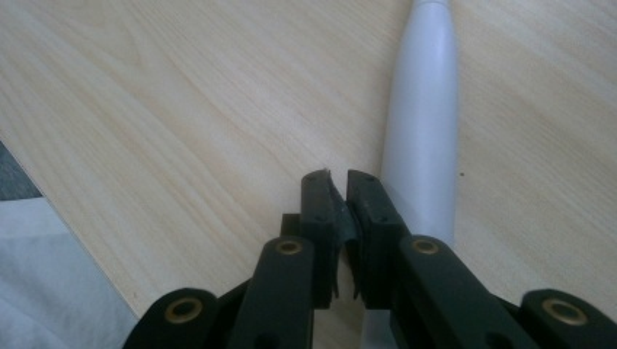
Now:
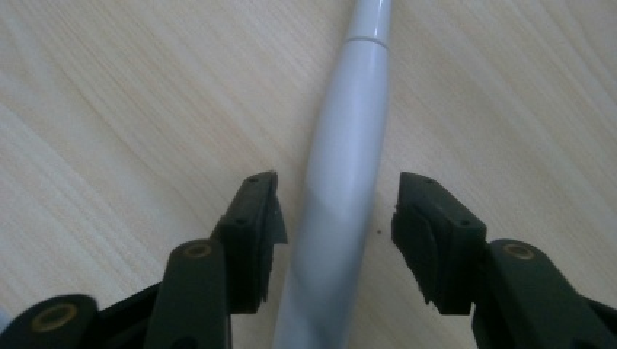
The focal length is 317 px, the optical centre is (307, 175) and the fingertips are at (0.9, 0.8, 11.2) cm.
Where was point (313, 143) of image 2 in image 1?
[390, 102]
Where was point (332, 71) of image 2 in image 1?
[401, 35]
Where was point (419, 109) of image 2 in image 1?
[483, 72]
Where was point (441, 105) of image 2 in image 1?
[503, 68]
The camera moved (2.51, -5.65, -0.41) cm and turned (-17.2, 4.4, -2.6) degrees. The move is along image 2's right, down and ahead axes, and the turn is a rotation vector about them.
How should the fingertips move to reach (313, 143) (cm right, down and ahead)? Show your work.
Match in image 1: (390, 102)
Lens distortion: small
Corrected for the turn = (390, 102) rotated by (17.2, -4.4, 2.6) degrees = (379, -3)
Shift in y = -3 - 143 = -146 px
Pixels from centre = -3 - 175 = -178 px
Depth = (focal length * move down - pixels from centre * move ahead) / shift = (317 * (-5.65) - (-178) * (-0.41)) / (-146) = (-1791.05 - 72.98) / (-146) = -1864.03 / (-146) = 12.8 cm
Right of the camera = (x - centre x) * depth / focal length = (313 - 307) * 12.8 / 317 = 0.2 cm
Down from the camera = (y - centre y) * depth / focal length = (143 - 175) * 12.8 / 317 = -1.3 cm
Offset = (right, down, depth) - fingertips = (0.2, -1.3, 12.8) - (0.9, 0.8, 11.2) = (-0.7, -2.1, 1.6) cm
Between the fingers? no
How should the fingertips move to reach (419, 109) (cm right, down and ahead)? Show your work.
Match in image 1: (483, 72)
Lens distortion: small
Corrected for the turn = (483, 72) rotated by (17.2, -4.4, 2.6) degrees = (483, -32)
Shift in y = -32 - 109 = -141 px
Pixels from centre = -32 - 175 = -207 px
Depth = (focal length * move down - pixels from centre * move ahead) / shift = (317 * (-5.65) - (-207) * (-0.41)) / (-141) = (-1791.05 - 84.87) / (-141) = -1875.92 / (-141) = 13.3 cm
Right of the camera = (x - centre x) * depth / focal length = (419 - 307) * 13.3 / 317 = 4.7 cm
Down from the camera = (y - centre y) * depth / focal length = (109 - 175) * 13.3 / 317 = -2.8 cm
Offset = (right, down, depth) - fingertips = (4.7, -2.8, 13.3) - (0.9, 0.8, 11.2) = (3.8, -3.6, 2.1) cm
Between the fingers? no
